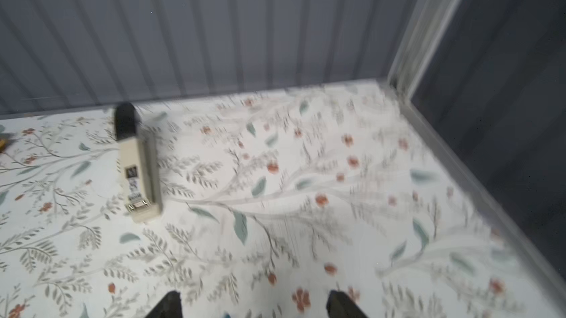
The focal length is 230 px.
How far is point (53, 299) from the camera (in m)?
0.218
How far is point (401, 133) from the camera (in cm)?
34.7
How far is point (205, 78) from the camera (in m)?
0.442
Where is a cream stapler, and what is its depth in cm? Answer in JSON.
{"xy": [137, 149], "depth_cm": 27.4}
